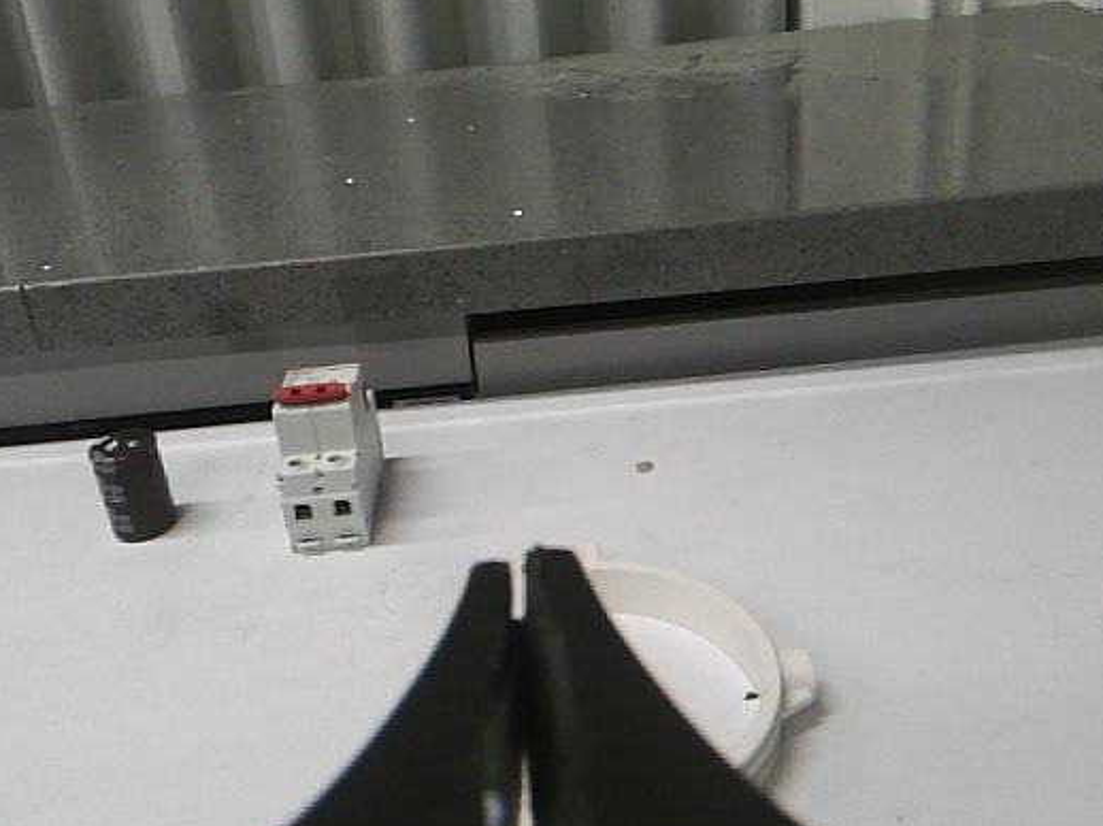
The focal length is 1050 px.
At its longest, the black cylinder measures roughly 5.3cm.
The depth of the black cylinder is 48.5cm.
